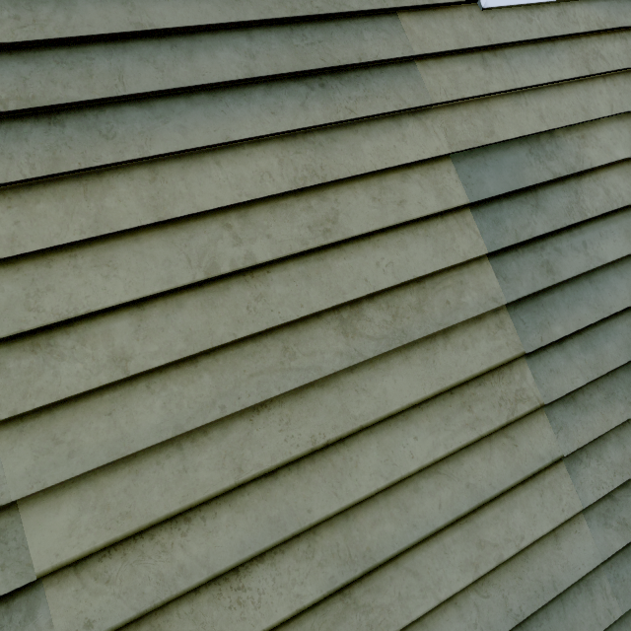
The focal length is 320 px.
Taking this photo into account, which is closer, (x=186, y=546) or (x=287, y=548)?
(x=186, y=546)

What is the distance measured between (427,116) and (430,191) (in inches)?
14.9

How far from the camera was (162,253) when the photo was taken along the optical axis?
116 centimetres

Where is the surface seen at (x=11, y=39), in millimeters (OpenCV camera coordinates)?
(-1077, -976, 1117)

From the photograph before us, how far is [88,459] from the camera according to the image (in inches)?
40.8

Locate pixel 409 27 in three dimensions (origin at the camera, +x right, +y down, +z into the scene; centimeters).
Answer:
(45, -139, 152)

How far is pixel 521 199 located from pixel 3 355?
7.29 ft

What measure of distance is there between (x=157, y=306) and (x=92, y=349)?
0.25 meters

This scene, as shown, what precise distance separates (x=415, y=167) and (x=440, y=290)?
1.91 ft

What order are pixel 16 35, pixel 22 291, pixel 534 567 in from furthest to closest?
pixel 534 567 → pixel 16 35 → pixel 22 291

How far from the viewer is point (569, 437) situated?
1.47 metres

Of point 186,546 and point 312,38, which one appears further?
point 312,38

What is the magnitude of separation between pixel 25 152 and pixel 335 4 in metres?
1.43

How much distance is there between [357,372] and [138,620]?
1.10m

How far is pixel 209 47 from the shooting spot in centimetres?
129

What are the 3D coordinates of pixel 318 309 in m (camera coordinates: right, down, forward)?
(0.01, -0.03, 1.26)

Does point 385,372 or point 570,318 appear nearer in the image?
point 385,372

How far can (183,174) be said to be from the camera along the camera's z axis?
1.21 metres

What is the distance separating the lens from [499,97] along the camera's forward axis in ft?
5.29

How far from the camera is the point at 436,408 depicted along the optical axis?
4.42 feet

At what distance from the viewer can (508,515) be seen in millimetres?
1365

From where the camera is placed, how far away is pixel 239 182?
1.25 metres

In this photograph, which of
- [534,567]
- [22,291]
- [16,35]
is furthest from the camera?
[534,567]
